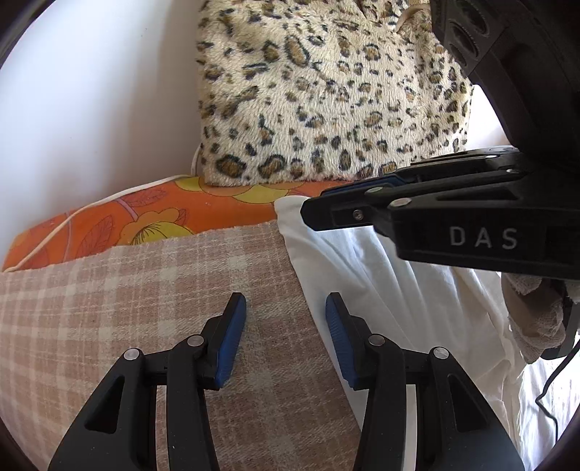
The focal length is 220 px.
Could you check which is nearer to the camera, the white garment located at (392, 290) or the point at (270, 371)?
point at (270, 371)
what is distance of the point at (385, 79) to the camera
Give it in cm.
17.1
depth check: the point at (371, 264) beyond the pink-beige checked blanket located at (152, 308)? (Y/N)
Y
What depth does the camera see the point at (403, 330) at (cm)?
11.1
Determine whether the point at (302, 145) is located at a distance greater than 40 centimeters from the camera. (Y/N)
N
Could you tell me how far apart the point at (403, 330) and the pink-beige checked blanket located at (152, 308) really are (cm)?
15.2
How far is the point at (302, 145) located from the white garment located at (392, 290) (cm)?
14.2
